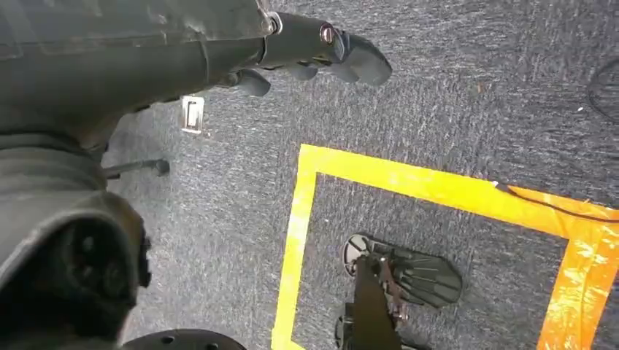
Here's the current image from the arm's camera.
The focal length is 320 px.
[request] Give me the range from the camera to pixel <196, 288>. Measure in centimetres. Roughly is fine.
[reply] 110 centimetres.
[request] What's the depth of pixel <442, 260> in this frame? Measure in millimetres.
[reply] 576 millimetres.
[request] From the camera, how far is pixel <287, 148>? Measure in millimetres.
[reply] 814 millimetres.
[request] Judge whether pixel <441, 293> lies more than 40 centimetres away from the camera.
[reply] Yes.
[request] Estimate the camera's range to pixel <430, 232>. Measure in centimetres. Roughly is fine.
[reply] 60 centimetres.
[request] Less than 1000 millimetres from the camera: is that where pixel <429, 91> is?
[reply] Yes.
